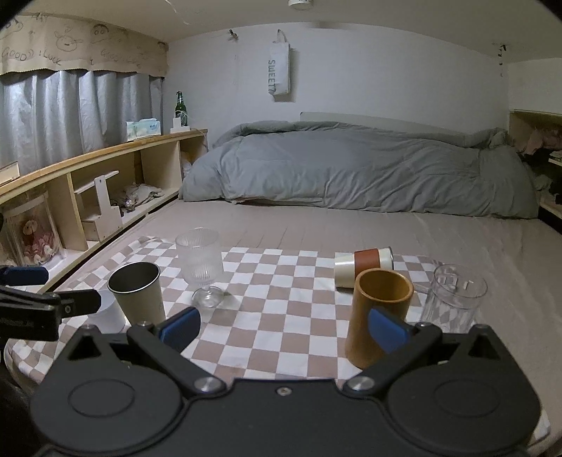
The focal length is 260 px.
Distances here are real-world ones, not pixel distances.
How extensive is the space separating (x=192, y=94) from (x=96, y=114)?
64.0 cm

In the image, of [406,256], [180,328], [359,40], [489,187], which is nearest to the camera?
[180,328]

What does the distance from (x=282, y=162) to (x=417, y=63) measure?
1010 millimetres

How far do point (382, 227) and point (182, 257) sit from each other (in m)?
0.736

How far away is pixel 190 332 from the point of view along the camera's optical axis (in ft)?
0.362

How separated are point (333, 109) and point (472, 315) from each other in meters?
1.332

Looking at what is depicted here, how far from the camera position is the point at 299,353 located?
333 mm

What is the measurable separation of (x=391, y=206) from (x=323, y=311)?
0.801 metres

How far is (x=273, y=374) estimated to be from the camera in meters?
0.301

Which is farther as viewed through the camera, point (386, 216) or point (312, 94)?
point (312, 94)

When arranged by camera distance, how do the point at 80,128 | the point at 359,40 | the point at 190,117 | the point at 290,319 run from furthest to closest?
the point at 190,117
the point at 359,40
the point at 80,128
the point at 290,319

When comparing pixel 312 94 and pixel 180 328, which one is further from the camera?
pixel 312 94

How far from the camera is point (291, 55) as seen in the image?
46.11 inches

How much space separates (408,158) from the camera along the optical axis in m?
1.125

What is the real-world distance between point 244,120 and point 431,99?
43.07 inches

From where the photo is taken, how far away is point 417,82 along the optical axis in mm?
1134

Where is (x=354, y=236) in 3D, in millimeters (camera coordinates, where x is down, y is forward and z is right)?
(-24, 850, 223)

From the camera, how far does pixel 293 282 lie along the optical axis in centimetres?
48.3

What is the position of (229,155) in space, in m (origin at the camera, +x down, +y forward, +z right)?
(-0.403, 1.131, -0.265)

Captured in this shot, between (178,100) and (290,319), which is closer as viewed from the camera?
(290,319)

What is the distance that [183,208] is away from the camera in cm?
104.3

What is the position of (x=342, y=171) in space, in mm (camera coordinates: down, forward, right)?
(-314, 1084, 239)

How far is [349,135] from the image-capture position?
1.222 meters
